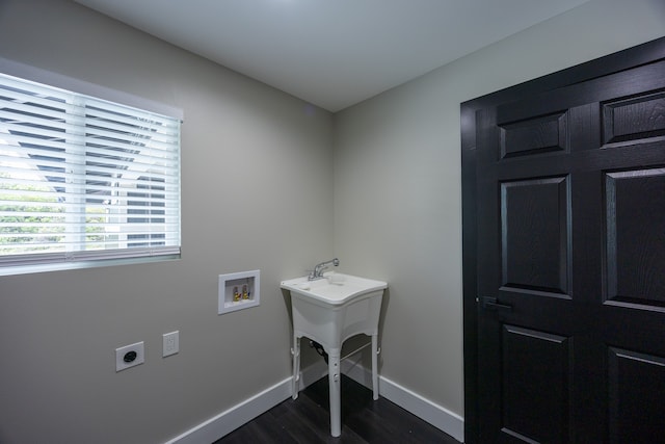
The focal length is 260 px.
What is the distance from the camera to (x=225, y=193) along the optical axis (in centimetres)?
170

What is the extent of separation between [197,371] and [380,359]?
4.36ft

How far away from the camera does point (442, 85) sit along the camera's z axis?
171 centimetres

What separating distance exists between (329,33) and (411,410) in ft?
8.18

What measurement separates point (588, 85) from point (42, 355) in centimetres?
274

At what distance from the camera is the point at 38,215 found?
114 cm

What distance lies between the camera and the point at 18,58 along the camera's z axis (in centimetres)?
108

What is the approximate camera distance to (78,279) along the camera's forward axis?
1204 millimetres

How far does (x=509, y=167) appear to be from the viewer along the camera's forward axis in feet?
4.57

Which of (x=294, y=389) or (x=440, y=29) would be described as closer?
(x=440, y=29)

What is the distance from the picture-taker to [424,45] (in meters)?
1.51

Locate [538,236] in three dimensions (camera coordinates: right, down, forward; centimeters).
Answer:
(105, 7, 130)

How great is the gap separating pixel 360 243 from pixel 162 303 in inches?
57.3

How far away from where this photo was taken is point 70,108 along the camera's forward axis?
1.22 m

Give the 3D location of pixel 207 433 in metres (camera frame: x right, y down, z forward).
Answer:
(-0.77, 1.30, 1.58)

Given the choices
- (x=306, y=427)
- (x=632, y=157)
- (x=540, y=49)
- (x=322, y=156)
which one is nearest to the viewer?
(x=632, y=157)

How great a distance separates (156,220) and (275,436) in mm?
1528

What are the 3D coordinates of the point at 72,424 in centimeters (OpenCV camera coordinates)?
(-121, 94, 119)

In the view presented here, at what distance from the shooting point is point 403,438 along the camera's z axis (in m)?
1.63

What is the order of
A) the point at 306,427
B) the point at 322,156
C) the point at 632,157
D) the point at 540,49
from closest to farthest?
the point at 632,157, the point at 540,49, the point at 306,427, the point at 322,156

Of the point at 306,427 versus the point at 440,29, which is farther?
the point at 306,427

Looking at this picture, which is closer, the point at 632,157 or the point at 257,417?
the point at 632,157

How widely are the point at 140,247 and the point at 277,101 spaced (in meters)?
1.39
